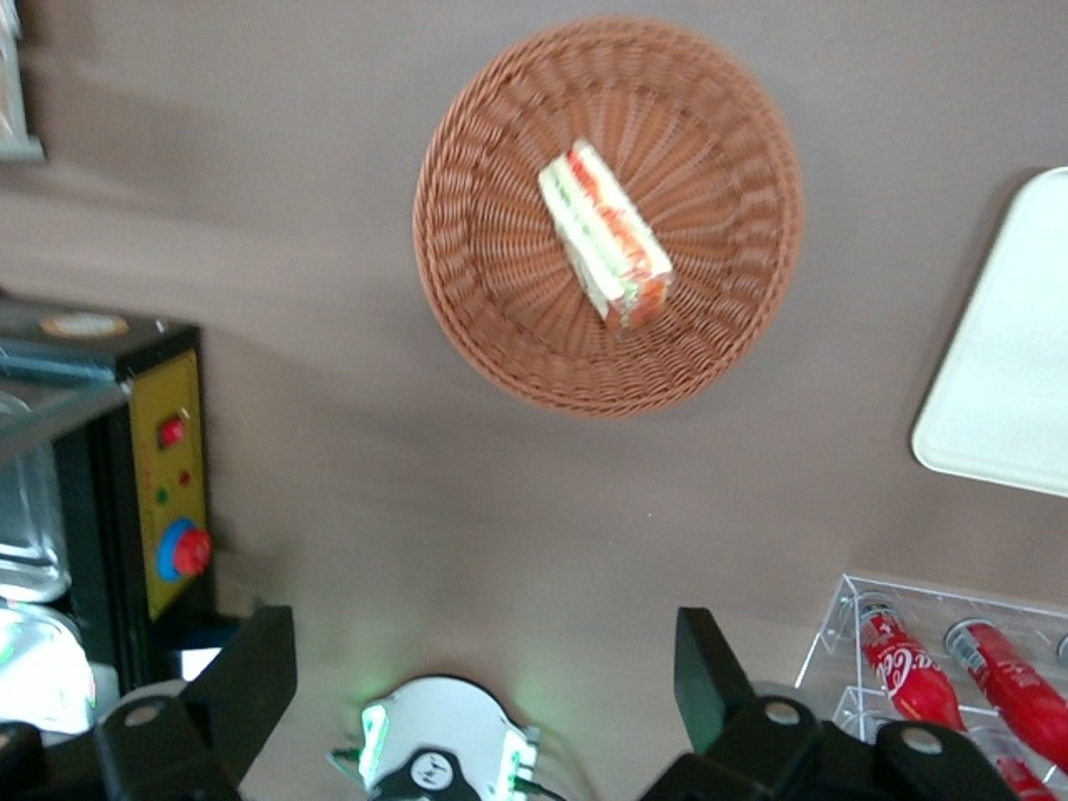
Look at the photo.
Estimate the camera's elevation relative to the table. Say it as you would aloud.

Twenty-two inches

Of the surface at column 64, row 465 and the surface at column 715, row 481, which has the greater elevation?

The surface at column 64, row 465

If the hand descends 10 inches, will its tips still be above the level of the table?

Yes

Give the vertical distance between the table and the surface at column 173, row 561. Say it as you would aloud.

Three inches

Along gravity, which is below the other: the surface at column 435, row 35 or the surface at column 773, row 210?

The surface at column 435, row 35

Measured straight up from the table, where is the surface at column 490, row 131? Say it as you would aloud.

One inch

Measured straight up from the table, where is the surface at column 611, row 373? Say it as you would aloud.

One inch

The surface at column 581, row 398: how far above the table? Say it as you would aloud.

Two inches

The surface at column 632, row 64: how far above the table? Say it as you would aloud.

One inch

